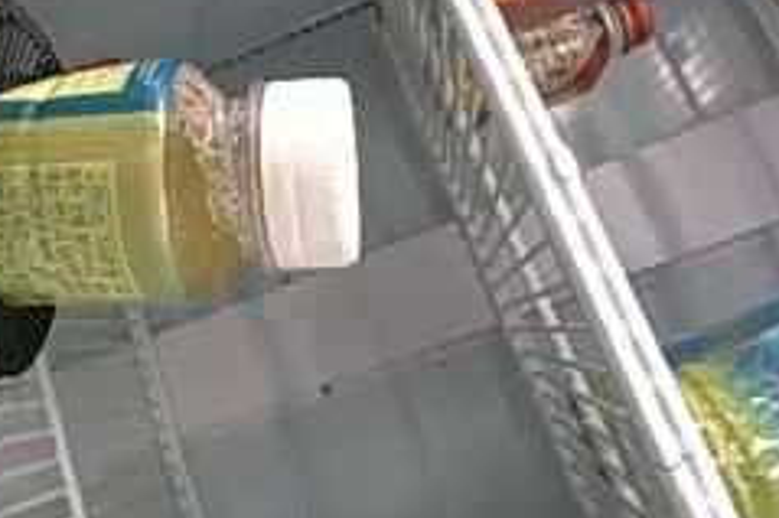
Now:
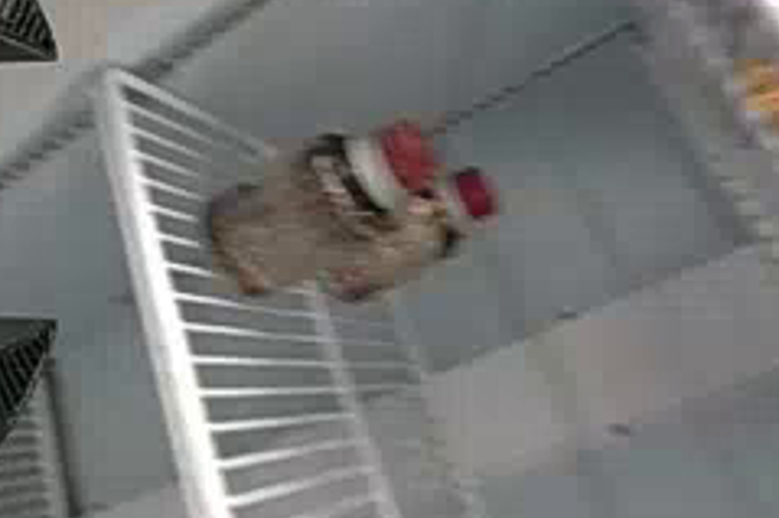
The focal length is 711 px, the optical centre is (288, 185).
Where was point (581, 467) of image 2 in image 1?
[285, 426]
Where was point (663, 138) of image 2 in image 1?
[391, 115]
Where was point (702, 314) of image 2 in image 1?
[404, 284]
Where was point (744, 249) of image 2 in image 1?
[448, 224]
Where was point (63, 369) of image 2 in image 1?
out of view
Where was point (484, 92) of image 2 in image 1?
[230, 49]
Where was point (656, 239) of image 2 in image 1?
[375, 211]
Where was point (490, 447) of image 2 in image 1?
[201, 408]
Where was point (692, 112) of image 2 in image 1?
[416, 93]
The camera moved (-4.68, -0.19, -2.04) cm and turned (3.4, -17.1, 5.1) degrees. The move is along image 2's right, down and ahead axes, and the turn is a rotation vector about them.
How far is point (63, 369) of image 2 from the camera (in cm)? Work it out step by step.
In image 1: out of view, so can't triangulate
Estimated depth: about 83.7 cm
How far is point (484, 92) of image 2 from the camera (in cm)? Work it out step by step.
In image 1: (230, 49)
Lens distortion: small
With the camera's turn undone = (230, 49) rotated by (-3.4, 17.1, -5.1) degrees = (434, 87)
Parallax in x = 434 - 484 = -50 px
Pixels from centre = 434 - 288 = 146 px
Depth = (focal length * move right - pixels from centre * move ahead) / parallax = (711 * (-4.68) - 146 * (-2.04)) / (-50) = (-3327.48 - (-297.84)) / (-50) = -3029.64 / (-50) = 60.6 cm
